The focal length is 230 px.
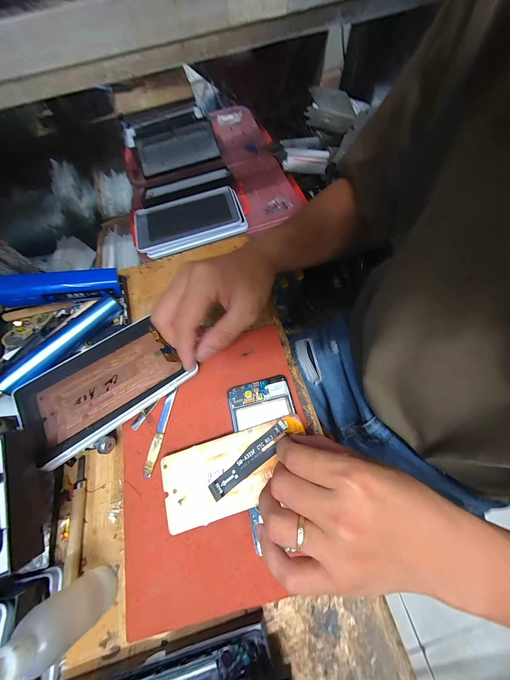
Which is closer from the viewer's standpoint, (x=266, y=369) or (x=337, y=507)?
(x=337, y=507)

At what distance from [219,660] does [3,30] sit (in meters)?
0.482

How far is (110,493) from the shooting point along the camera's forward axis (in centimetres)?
24.5

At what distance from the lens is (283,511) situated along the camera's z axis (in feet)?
0.550

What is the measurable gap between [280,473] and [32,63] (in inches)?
14.47

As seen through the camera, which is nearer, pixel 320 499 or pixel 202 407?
pixel 320 499

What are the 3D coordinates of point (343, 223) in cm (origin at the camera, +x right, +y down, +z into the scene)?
(11.8, -15.4, 30.7)

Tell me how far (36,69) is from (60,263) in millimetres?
344

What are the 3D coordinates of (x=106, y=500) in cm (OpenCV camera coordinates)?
(-15.6, 16.8, 24.2)

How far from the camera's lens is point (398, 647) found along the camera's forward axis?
0.185 meters

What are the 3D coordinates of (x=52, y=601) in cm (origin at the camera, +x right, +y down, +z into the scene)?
(-15.4, 20.0, 17.6)

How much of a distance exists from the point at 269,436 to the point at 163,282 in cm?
26.3

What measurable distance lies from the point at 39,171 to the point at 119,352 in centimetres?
61.4

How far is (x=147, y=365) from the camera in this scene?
275mm

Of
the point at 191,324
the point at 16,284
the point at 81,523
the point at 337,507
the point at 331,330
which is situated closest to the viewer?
the point at 337,507

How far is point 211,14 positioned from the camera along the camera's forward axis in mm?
177

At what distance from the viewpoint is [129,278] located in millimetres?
355

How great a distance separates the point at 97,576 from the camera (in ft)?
0.676

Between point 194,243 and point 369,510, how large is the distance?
1.347 feet

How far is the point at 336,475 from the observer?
157 millimetres

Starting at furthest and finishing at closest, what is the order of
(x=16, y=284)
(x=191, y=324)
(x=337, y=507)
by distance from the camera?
(x=16, y=284) → (x=191, y=324) → (x=337, y=507)

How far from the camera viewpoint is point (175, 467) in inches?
9.31

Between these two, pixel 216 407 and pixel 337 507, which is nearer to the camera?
pixel 337 507
